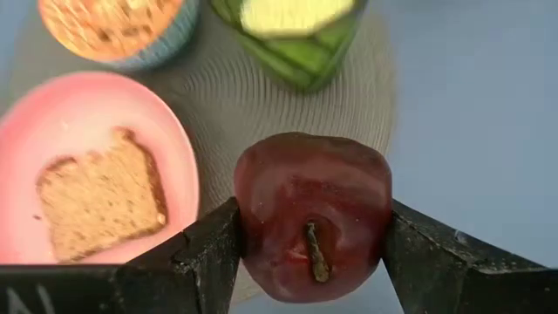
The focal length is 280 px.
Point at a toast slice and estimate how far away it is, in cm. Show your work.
Location: (99, 190)
Opposite edges: (44, 213), (158, 172)
Size in the image = √((158 − 44)² + (213 − 172)²) = 121 px
Physical size ≈ 10.3 cm
Depth = focal length × physical size ÷ size in the image = 280 × 10.3 ÷ 121 = 23.8 cm
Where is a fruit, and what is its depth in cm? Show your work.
Location: (312, 180)
Opposite edges: (241, 217), (390, 217)
Size in the image = 390 − 241 = 149 px
Physical size ≈ 4.7 cm
Depth = focal length × physical size ÷ size in the image = 280 × 4.7 ÷ 149 = 8.8 cm
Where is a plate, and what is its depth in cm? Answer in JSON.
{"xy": [58, 122], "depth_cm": 24.3}
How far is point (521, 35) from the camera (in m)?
0.213
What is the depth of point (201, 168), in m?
0.236
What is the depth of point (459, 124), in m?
0.212
